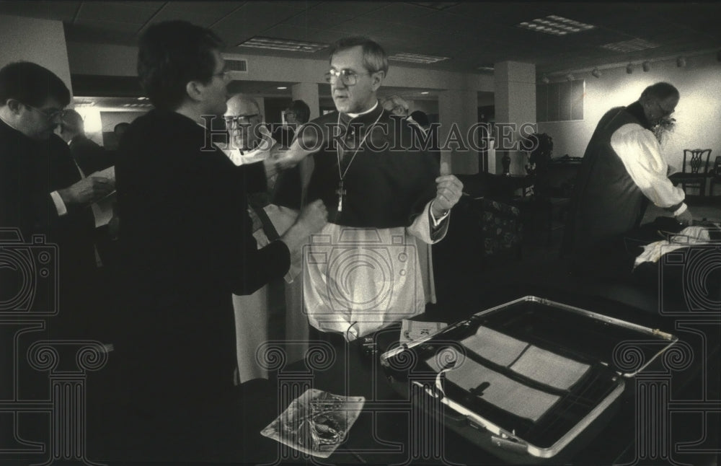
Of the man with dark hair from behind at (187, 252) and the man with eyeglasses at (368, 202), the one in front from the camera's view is the man with dark hair from behind.
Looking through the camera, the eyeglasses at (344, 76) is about 1.57 meters away.
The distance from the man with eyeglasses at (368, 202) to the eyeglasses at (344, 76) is 0.38 meters.
